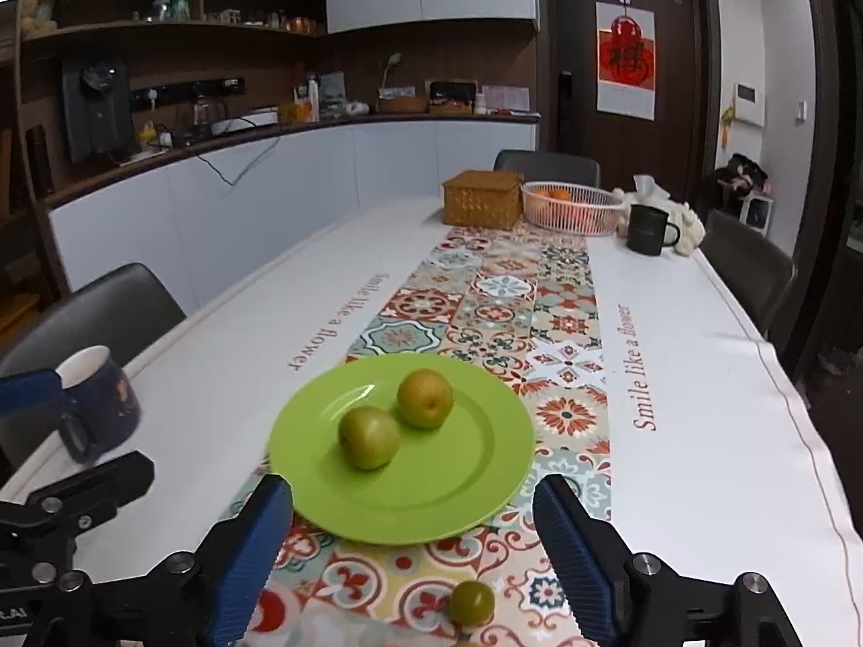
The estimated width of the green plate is 21.4 cm.
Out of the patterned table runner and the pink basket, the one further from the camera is the pink basket.
